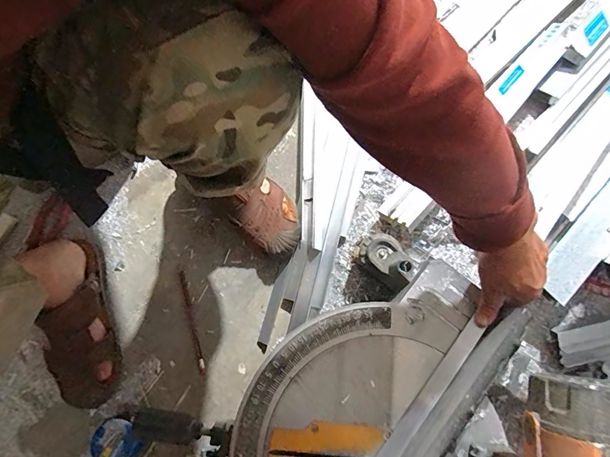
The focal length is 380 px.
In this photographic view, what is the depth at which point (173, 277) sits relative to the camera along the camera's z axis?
653mm

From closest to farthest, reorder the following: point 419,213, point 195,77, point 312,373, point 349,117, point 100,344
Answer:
point 195,77
point 349,117
point 312,373
point 100,344
point 419,213

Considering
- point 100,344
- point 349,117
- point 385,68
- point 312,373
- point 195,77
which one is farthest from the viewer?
point 100,344

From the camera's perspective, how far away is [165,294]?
2.125 feet

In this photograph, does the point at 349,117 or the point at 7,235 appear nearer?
the point at 349,117

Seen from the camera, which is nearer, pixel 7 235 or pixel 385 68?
pixel 385 68

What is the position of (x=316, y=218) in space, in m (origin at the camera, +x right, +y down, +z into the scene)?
(0.020, -0.017, 0.653)

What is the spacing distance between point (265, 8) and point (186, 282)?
52.6 centimetres

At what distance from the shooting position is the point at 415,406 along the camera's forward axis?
18.48 inches

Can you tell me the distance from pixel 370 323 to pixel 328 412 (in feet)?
0.39

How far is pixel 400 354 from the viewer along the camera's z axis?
0.48 metres

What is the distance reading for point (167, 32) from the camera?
0.19 metres

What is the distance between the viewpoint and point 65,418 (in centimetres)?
60.4

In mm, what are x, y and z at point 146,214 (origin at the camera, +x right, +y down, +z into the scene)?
(-281, -26, 683)

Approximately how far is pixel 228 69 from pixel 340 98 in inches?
2.89

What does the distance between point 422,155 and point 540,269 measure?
264mm

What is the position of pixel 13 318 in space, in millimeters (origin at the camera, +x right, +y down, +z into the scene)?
(-336, 104, 445)

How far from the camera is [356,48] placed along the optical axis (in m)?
0.21

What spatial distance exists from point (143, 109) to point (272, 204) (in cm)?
43.8

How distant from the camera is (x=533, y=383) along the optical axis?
318 millimetres

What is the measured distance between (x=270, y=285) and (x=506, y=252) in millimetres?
374

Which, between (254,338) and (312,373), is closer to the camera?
(312,373)

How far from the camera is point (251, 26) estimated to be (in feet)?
0.70
